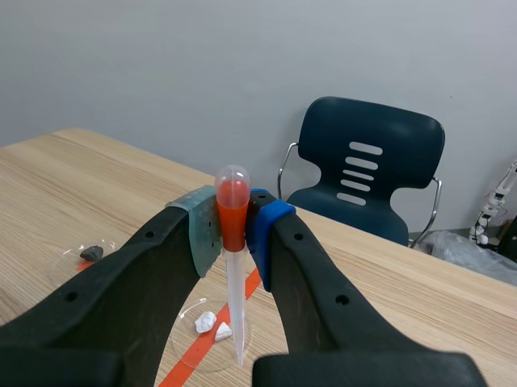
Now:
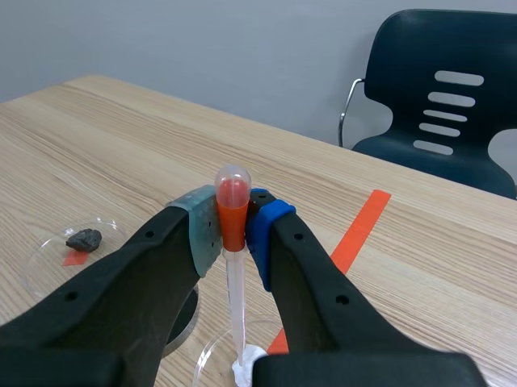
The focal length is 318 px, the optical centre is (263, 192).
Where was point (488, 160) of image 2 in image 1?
[390, 210]
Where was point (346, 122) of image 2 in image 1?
[283, 176]
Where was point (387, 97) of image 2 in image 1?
[315, 158]
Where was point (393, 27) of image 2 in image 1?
[318, 108]
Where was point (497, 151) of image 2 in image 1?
[396, 204]
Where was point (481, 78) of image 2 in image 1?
[381, 150]
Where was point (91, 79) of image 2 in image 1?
[77, 132]
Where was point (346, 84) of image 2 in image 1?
[283, 146]
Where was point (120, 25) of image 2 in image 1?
[99, 85]
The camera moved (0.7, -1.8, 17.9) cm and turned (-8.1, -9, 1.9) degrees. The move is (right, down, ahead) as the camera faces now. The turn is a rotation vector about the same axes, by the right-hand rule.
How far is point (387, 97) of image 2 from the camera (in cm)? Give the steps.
In image 1: (315, 158)
Lens distortion: small
Corrected for the turn = (315, 158) rotated by (8.1, 9, -1.9) degrees = (368, 106)
Shift in x = 368 - 387 = -19 px
Pixels from centre = 368 - 263 = 105 px
Depth = (focal length × move right - pixels from centre × move ahead) / shift = (318 × 0.7 - 105 × 17.9) / (-19) = (222.6 - 1879.5) / (-19) = -1656.9 / (-19) = 87.2 cm
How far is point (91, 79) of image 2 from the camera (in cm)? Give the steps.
In image 1: (77, 132)
Lens distortion: small
Corrected for the turn = (77, 132) rotated by (8.1, 9, -1.9) degrees = (131, 96)
Shift in x = 131 - 91 = 40 px
Pixels from centre = 131 - 263 = -132 px
Depth = (focal length × move right - pixels from centre × move ahead) / shift = (318 × 0.7 - (-132) × 17.9) / 40 = (222.6 - (-2362.8)) / 40 = 2585.4 / 40 = 64.6 cm
